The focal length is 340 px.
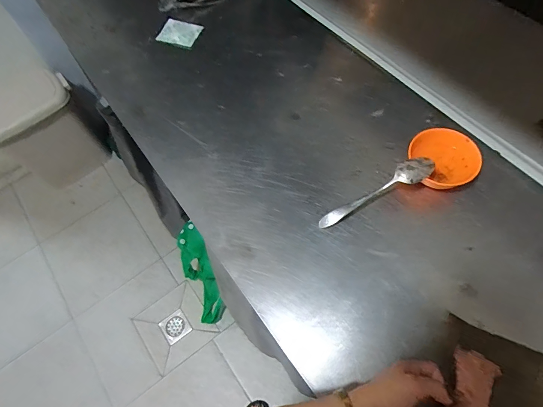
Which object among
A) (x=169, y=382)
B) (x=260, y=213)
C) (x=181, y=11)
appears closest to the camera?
(x=260, y=213)

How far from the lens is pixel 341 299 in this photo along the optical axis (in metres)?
0.493

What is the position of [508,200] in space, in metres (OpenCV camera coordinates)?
(0.375, -0.004, 0.539)

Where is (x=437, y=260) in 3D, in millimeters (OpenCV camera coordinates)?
(246, 84, 503)

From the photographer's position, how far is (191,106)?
0.664 metres

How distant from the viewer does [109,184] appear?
1518 millimetres

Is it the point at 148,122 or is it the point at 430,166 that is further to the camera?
the point at 148,122

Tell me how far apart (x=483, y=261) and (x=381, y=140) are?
253 mm

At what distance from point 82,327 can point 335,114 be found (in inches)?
48.96

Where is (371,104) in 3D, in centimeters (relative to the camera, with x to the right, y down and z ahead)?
(19.0, -18.7, 64.5)

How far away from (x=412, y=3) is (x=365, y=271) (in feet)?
2.062

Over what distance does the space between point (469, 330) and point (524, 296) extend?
0.093 m

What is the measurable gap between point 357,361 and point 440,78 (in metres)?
0.577

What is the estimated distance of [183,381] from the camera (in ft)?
3.905

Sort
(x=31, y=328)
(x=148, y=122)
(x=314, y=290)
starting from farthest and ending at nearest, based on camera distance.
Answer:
(x=31, y=328) > (x=148, y=122) > (x=314, y=290)

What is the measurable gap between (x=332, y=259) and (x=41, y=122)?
4.078 ft

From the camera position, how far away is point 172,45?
0.750 metres

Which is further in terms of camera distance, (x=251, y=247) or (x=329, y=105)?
(x=329, y=105)

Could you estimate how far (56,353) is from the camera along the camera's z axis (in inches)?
50.35

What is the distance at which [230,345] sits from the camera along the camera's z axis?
1.234 metres

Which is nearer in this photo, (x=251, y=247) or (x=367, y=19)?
(x=251, y=247)

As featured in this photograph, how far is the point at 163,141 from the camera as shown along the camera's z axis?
61.6 centimetres

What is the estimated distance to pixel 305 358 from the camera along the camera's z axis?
462mm
